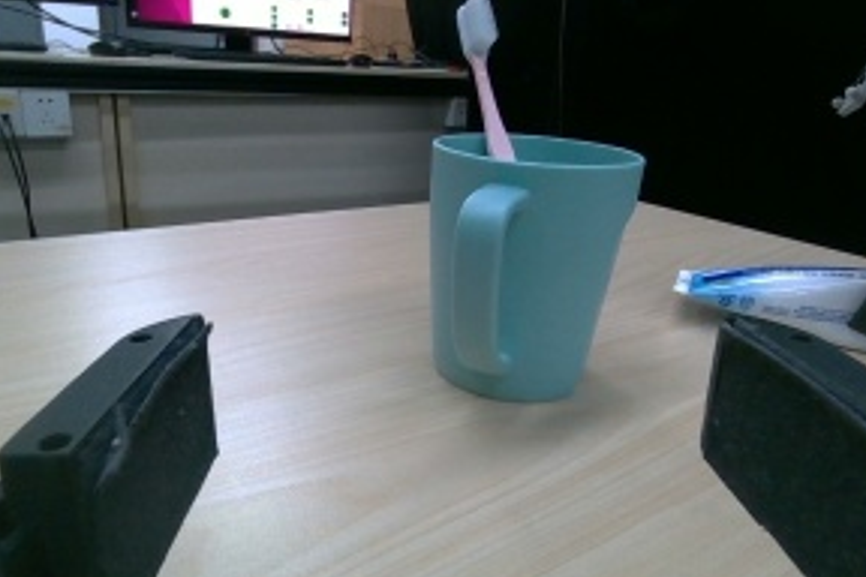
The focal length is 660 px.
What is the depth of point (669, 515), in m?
0.210
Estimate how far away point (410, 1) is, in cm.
166.1
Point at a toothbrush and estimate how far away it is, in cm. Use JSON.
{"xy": [476, 16], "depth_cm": 30.7}
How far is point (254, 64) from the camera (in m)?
1.203
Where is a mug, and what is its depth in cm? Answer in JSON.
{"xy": [527, 214], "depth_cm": 23.6}
